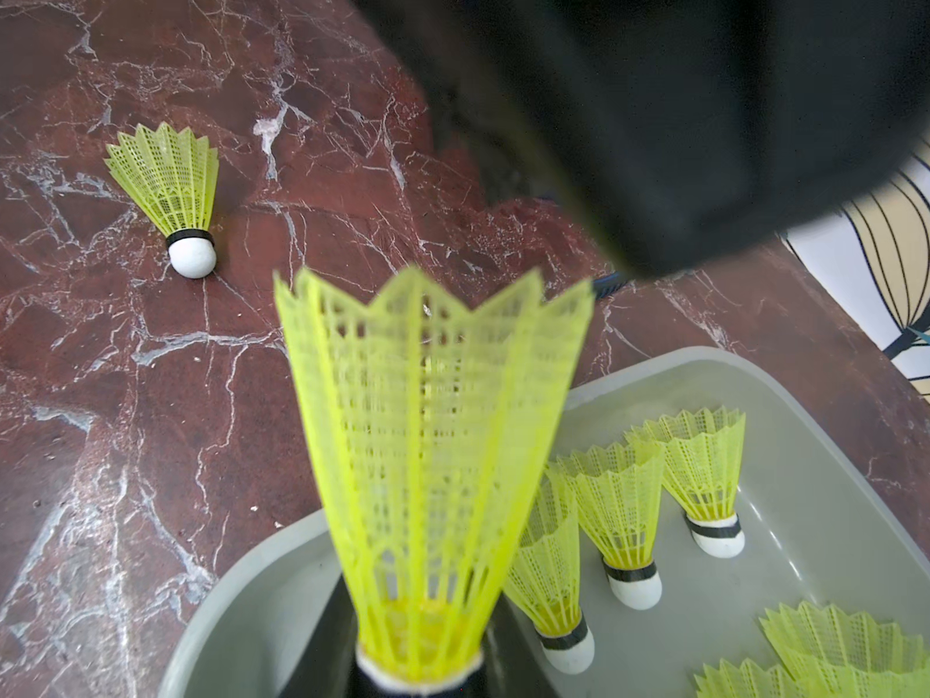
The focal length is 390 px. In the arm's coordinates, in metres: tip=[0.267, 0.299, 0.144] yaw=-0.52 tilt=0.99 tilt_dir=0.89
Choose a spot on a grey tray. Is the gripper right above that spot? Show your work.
Grey tray: at (827, 548)
Spot straight below the gripper: (356, 573)
Error right in the image ≈ 0.276 m
Error up in the image ≈ 0.014 m
Image right, in the arm's axes = (cos(yaw), sin(yaw)) = (cos(-0.52), sin(-0.52)) = (0.868, -0.497)
Image up, in the arm's axes = (-sin(yaw), cos(yaw)) = (0.497, 0.868)
Move = error right × image right + error up × image up = 0.276 × (0.868, -0.497) + 0.014 × (0.497, 0.868) = (0.247, -0.125) m
New position = tip + move = (0.267, 0.299) + (0.247, -0.125) = (0.514, 0.174) m
Length of the move = √(0.247² + (-0.125)²) = 0.277 m
Lined up (within 0.02 m)? 0.277 ≥ 0.02, so no
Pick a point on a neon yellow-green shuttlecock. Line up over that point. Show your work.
Neon yellow-green shuttlecock: at (851, 655)
Spot straight below the gripper: (356, 573)
Error right in the image ≈ 0.268 m
Error up in the image ≈ -0.034 m
Image right, in the arm's axes = (cos(yaw), sin(yaw)) = (cos(-0.52), sin(-0.52)) = (0.868, -0.497)
Image up, in the arm's axes = (-sin(yaw), cos(yaw)) = (0.497, 0.868)
Move = error right × image right + error up × image up = 0.268 × (0.868, -0.497) + (-0.034) × (0.497, 0.868) = (0.216, -0.163) m
New position = tip + move = (0.267, 0.299) + (0.216, -0.163) = (0.483, 0.136) m
Length of the move = √(0.216² + (-0.163)²) = 0.271 m
Lined up to begin with (within 0.02 m)? 0.271 ≥ 0.02, so no
